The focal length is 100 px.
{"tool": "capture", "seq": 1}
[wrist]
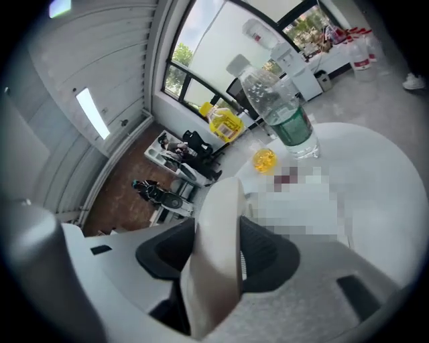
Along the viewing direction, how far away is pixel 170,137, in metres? 3.13 m.
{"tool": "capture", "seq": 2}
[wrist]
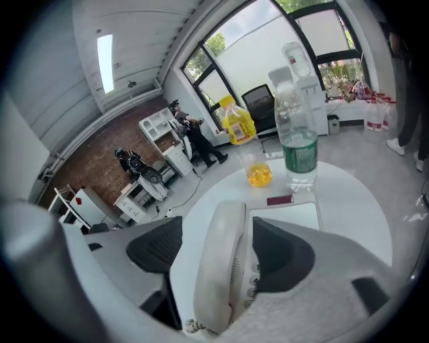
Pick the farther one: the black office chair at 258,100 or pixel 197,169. Pixel 197,169.
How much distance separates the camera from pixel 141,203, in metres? 2.46 m.
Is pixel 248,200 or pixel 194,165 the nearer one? Pixel 248,200.
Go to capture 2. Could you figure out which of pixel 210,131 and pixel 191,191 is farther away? Pixel 210,131.
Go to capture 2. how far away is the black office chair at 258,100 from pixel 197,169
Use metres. 2.06 m.
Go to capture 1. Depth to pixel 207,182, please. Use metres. 2.65 m.
